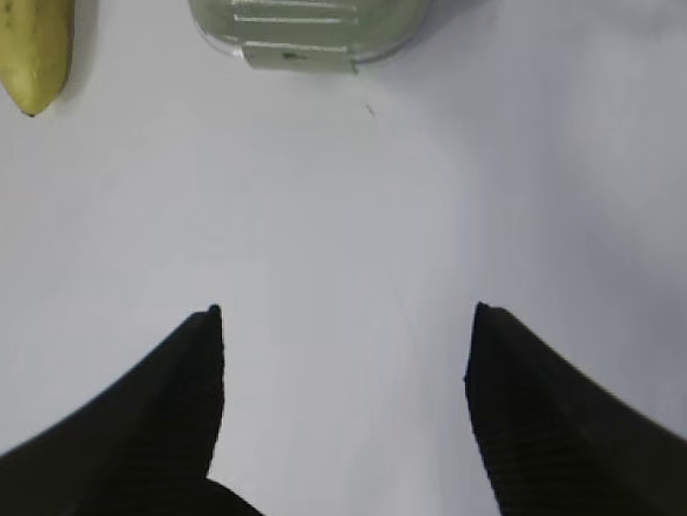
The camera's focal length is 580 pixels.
Question: Depth estimate for point (505, 53), please. (Unit: cm) Round it.
Answer: 26 cm

Question: What depth does the camera see point (550, 452) at in cm? Round it.
Answer: 8 cm

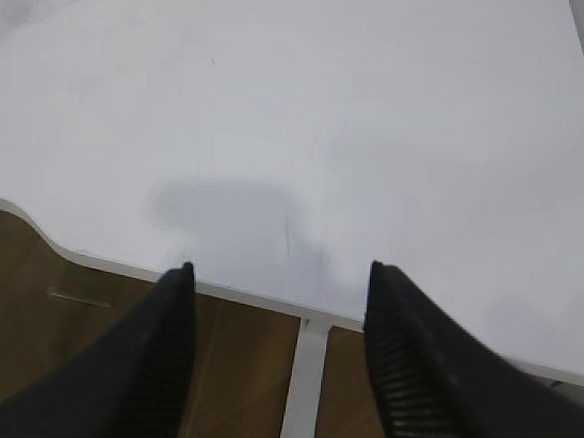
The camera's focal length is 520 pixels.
Question: Depth estimate for point (544, 65), please. (Unit: cm) Round it.
Answer: 51 cm

Question: What depth does the camera see point (46, 128) at in cm? Round it.
Answer: 37 cm

